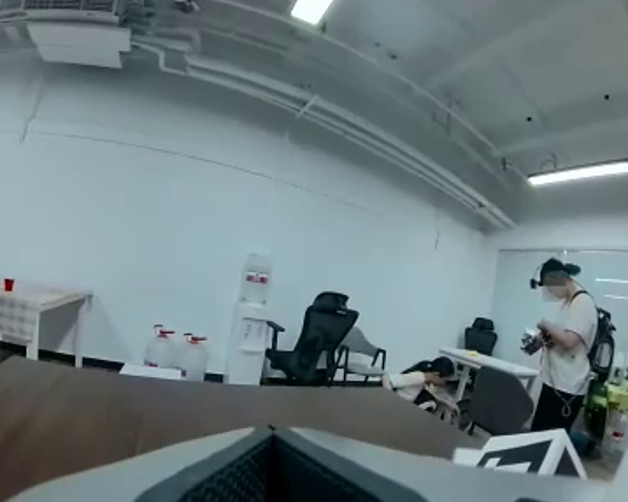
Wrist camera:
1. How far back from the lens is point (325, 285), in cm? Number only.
321.1
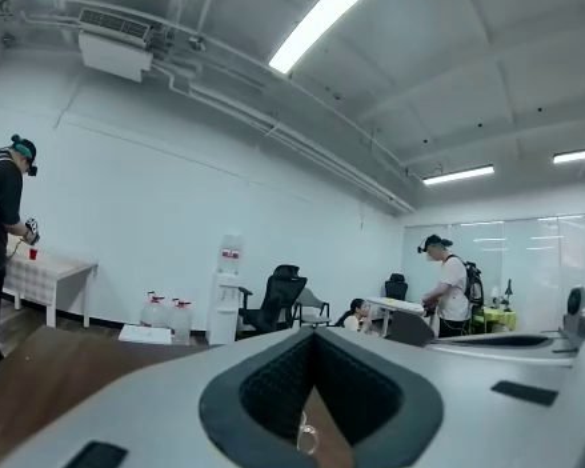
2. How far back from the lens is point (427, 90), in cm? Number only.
233.9
